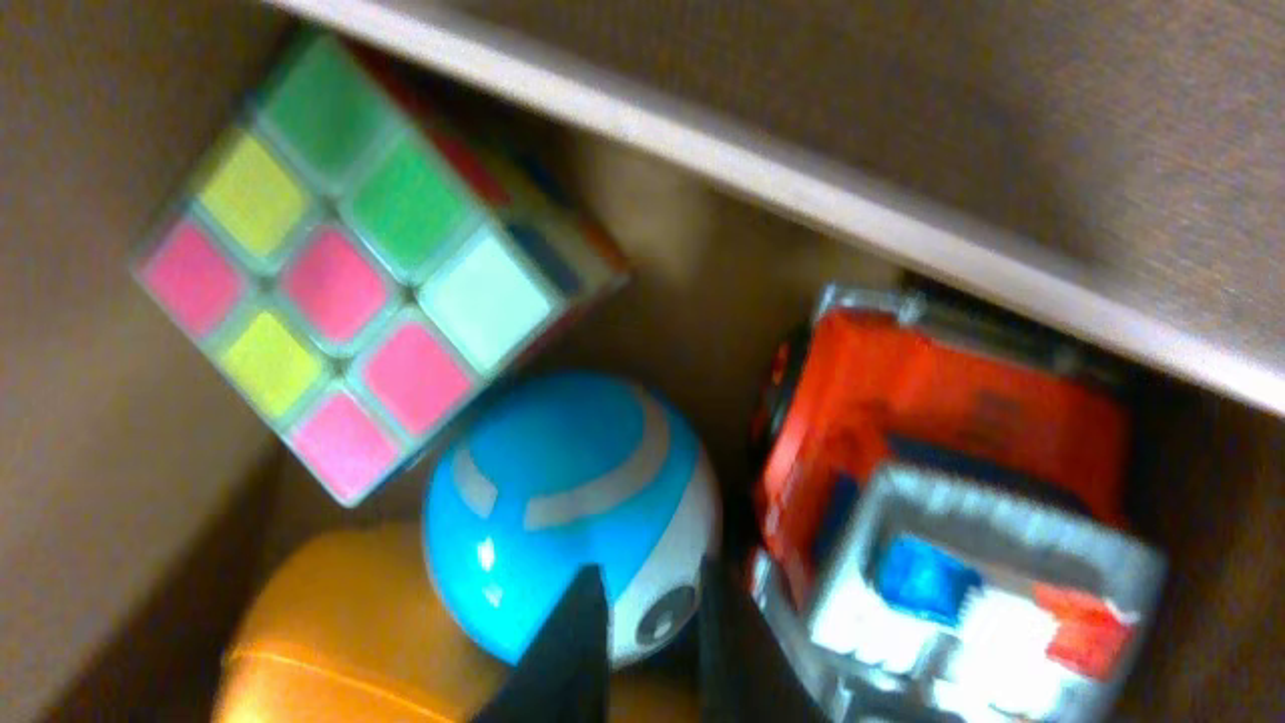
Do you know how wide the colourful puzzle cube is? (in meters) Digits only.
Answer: 0.067
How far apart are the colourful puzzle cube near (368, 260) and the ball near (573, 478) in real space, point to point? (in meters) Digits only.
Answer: 0.054
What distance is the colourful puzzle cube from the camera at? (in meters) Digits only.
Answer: 0.116
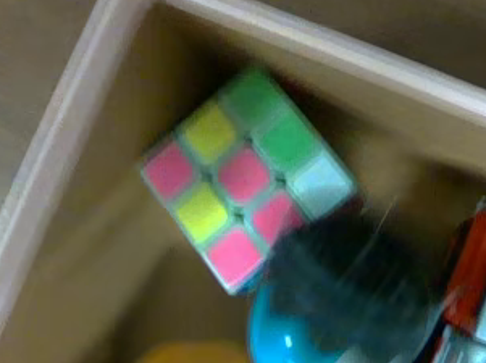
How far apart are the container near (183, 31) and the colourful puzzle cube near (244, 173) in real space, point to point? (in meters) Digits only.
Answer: 0.053
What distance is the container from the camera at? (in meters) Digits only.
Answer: 0.178
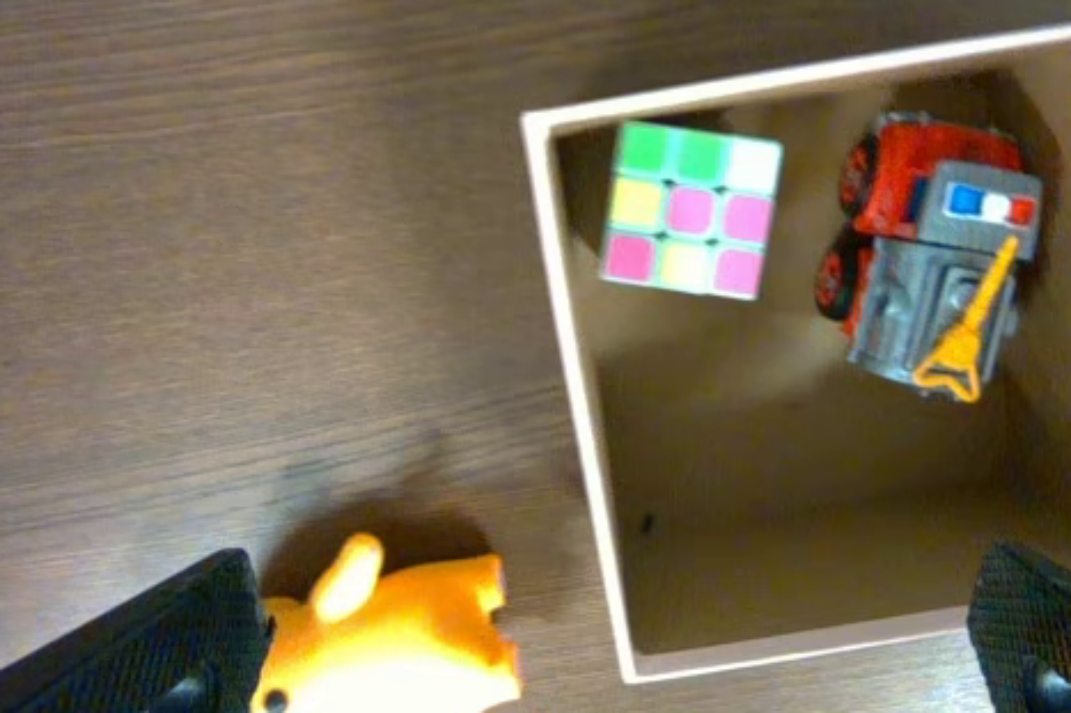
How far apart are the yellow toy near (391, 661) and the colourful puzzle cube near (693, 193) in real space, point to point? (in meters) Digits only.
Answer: 0.217
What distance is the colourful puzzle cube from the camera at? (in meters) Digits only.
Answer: 0.261
